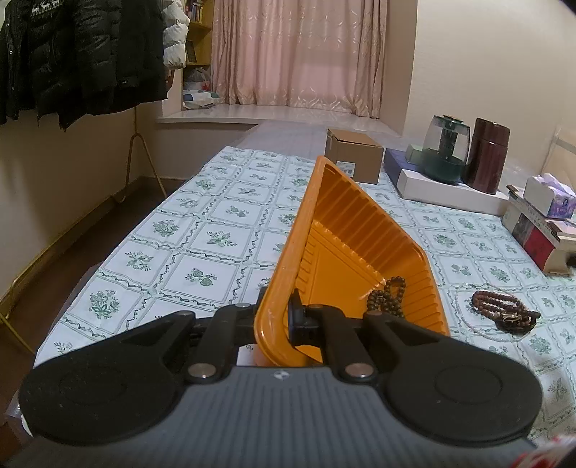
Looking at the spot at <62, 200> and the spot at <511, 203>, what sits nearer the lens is the spot at <511, 203>.
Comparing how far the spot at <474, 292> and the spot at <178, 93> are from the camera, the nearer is the spot at <474, 292>.
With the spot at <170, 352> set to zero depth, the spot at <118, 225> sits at 124cm.
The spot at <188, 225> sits 42cm from the camera.
